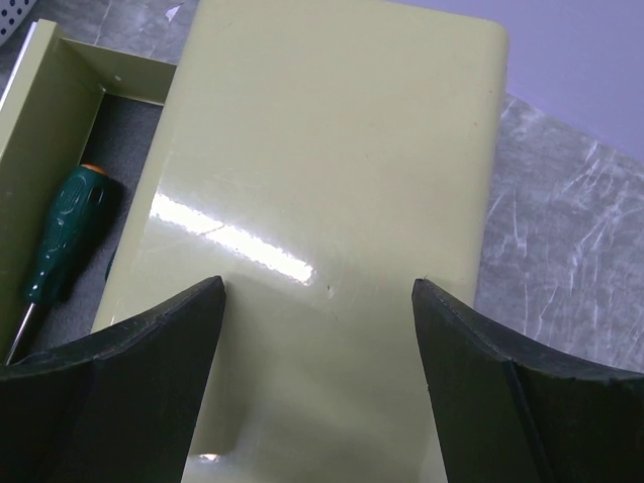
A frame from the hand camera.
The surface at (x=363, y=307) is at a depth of 15 cm.
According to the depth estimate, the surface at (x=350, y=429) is 14 cm from the camera.
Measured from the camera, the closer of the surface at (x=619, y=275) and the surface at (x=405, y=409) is the surface at (x=405, y=409).
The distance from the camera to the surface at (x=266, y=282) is 15 cm.
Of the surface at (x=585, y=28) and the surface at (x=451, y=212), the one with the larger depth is the surface at (x=585, y=28).
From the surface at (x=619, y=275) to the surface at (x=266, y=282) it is 39 cm.
